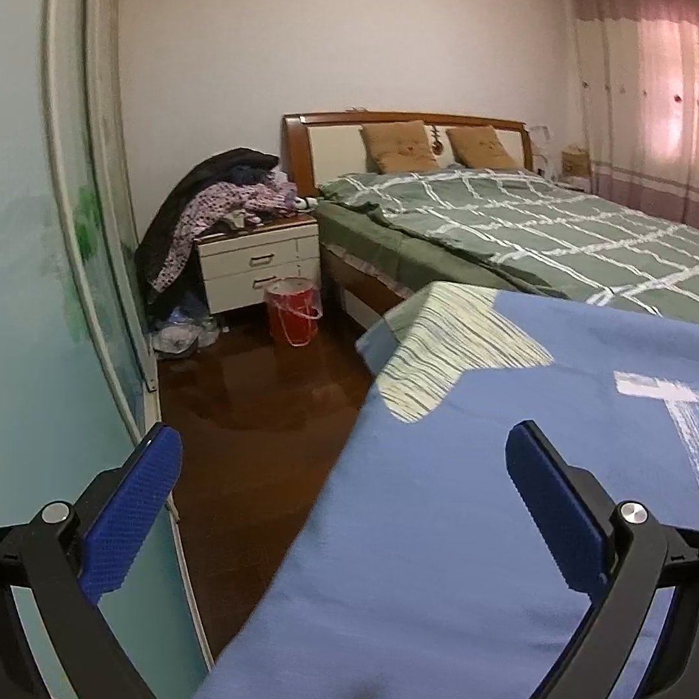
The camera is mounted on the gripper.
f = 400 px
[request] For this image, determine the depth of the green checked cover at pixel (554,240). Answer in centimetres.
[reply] 126.3 centimetres
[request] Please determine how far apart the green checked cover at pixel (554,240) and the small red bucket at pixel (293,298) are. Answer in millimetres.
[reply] 1097 millimetres
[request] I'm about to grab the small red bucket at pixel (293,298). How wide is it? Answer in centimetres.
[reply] 24.0 centimetres
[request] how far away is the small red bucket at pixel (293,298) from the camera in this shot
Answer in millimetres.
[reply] 1749 millimetres
